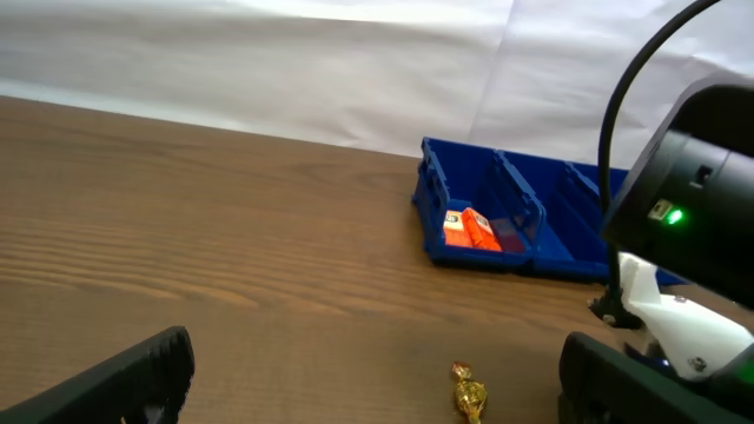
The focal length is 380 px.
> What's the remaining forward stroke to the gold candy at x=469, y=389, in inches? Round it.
About 5in.
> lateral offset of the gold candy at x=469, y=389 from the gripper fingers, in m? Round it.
Looks like 0.06m right.
